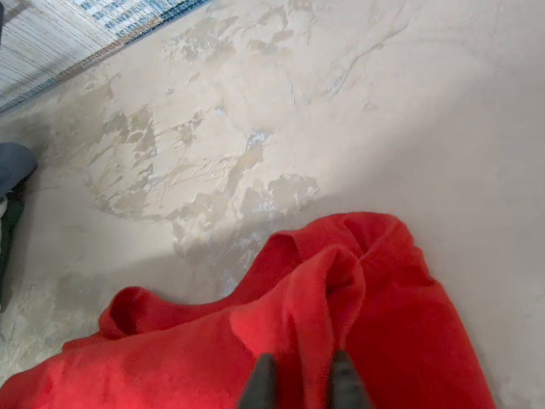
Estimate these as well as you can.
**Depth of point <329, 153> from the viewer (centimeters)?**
21.7 cm

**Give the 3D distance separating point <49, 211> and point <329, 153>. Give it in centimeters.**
32.5 cm

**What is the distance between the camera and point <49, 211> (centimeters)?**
38.7 cm

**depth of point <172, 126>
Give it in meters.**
0.307 m

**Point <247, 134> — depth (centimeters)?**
25.8 cm

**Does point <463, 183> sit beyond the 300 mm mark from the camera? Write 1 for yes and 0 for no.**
0

